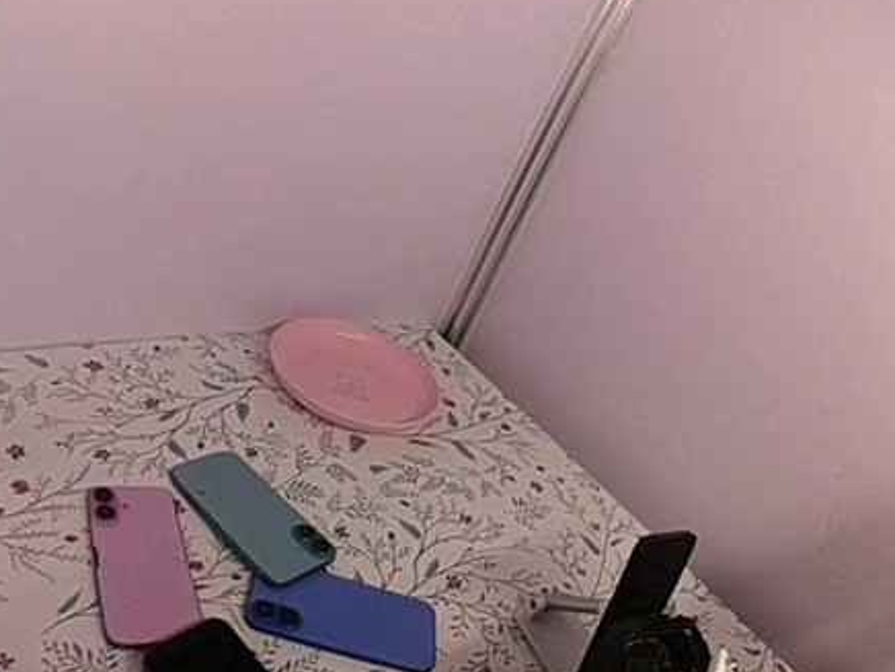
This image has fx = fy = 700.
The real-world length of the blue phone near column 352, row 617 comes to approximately 14.5 centimeters.
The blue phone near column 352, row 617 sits 50.9 centimeters from the camera.
